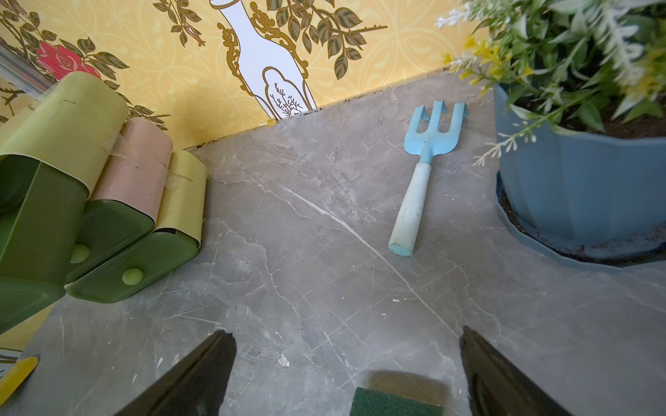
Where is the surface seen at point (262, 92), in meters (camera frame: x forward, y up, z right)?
(0.507, 0.237, -0.168)

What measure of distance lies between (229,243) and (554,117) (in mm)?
400

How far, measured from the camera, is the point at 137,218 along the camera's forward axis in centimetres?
31.7

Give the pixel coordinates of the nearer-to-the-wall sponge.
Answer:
(396, 405)

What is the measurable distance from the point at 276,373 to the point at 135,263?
0.933ft

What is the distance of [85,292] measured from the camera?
1.176 ft

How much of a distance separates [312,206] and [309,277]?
10.1cm

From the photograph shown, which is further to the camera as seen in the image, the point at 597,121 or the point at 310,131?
the point at 310,131

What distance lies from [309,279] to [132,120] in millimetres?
387

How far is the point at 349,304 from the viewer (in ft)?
0.825

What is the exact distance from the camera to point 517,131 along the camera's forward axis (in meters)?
0.140

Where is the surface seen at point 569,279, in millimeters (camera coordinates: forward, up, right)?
(191, -53, 188)

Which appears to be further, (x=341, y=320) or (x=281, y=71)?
(x=281, y=71)

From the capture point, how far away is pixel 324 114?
18.24 inches

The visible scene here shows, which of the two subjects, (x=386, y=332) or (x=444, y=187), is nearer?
(x=386, y=332)

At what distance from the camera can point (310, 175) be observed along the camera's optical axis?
15.15 inches

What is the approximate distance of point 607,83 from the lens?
112 millimetres

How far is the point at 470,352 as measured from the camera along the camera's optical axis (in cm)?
8.6
